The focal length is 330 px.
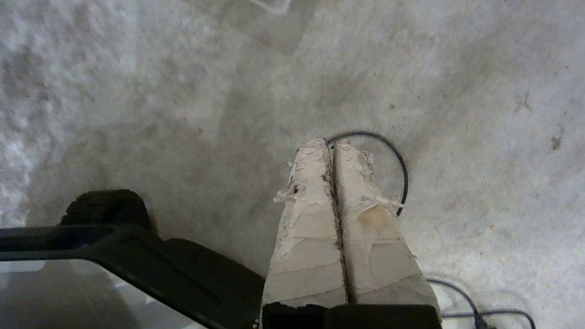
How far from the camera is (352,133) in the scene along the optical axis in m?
0.50

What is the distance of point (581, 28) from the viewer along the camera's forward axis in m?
0.44

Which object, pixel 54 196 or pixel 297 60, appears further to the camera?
pixel 54 196

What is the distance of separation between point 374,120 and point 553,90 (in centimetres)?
26.6

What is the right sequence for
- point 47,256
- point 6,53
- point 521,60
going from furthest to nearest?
point 6,53
point 521,60
point 47,256

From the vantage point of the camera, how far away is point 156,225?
56.0 centimetres

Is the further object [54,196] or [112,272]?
[54,196]

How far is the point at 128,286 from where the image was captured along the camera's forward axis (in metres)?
0.30

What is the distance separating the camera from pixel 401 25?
0.46 meters

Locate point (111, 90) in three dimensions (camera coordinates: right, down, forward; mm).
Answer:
(-284, -116, 514)

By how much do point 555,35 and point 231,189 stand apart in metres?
0.53

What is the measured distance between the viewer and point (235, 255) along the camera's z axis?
561mm

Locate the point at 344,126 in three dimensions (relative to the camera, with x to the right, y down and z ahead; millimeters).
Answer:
(80, -59, 497)

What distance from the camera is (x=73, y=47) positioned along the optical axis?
50.3 cm

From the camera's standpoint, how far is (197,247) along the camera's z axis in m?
0.55

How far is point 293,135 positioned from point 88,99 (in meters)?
0.33

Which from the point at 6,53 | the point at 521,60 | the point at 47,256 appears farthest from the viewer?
the point at 6,53

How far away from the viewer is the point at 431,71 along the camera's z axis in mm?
469

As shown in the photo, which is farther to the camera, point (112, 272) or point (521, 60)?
point (521, 60)

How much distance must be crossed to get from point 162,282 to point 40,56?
1.405 feet

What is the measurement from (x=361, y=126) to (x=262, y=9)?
0.737 ft

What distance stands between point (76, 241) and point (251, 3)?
37.5 cm

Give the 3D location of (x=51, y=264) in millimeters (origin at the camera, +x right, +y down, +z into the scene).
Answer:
(-218, 90, 295)
